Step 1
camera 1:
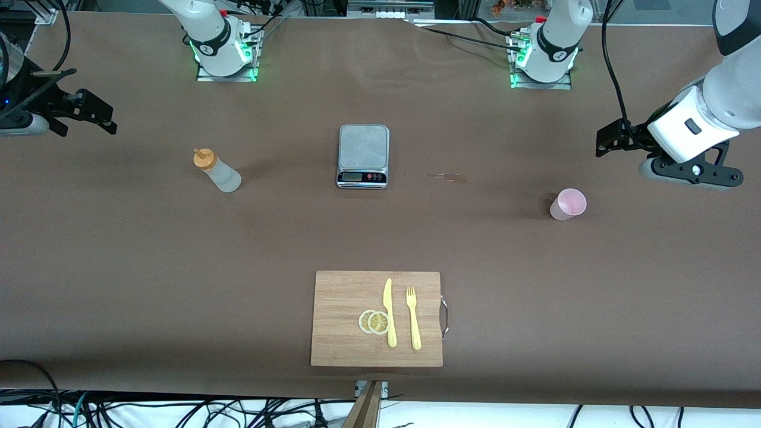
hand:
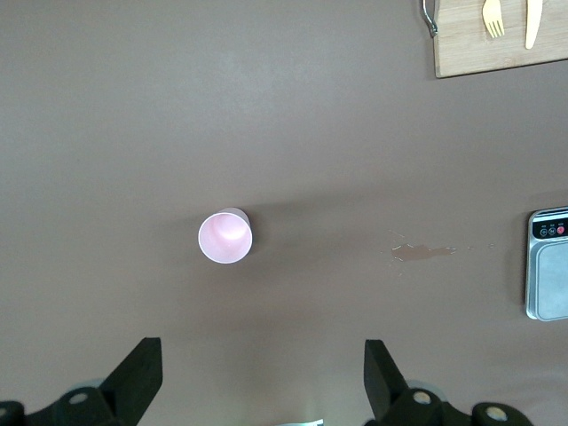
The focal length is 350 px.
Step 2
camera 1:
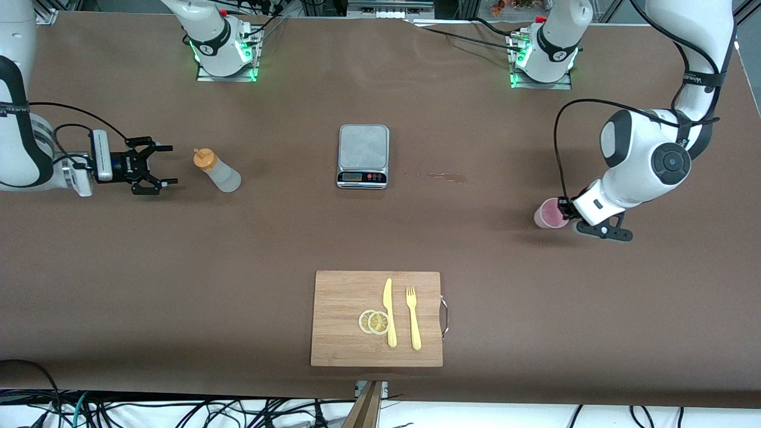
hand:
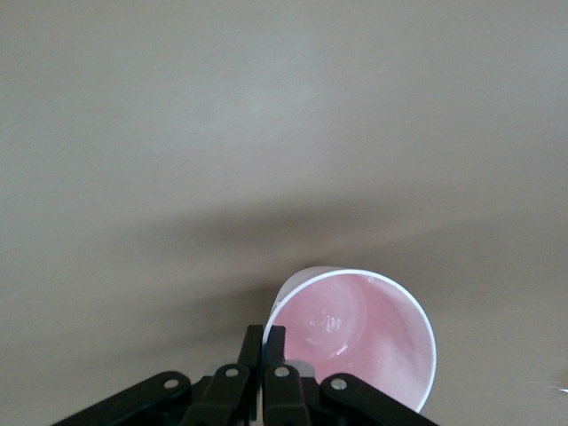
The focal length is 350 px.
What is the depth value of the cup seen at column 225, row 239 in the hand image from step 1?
Approximately 21.9in.
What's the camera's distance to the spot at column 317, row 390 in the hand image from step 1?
Approximately 26.0in.
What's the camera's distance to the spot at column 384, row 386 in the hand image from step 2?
Approximately 6.8in.
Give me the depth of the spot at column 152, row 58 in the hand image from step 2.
Approximately 9.1in.
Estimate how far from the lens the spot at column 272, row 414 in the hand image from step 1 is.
Approximately 26.4in.
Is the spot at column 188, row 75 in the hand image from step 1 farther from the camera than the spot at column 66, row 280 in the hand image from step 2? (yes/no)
Yes.
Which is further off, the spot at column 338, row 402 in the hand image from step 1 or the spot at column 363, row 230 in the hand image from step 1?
The spot at column 338, row 402 in the hand image from step 1.
